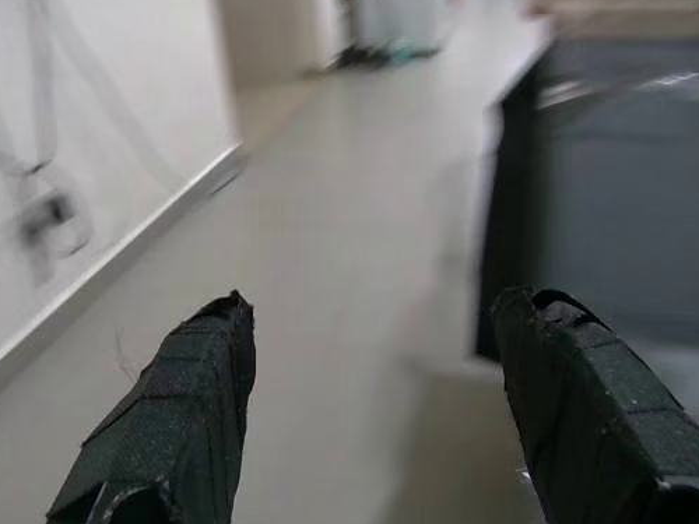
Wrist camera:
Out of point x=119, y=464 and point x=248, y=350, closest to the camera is point x=119, y=464.
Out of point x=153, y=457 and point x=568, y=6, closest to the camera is point x=153, y=457.
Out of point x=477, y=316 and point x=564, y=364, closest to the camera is point x=564, y=364.
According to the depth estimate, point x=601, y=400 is 7.0cm from the camera.
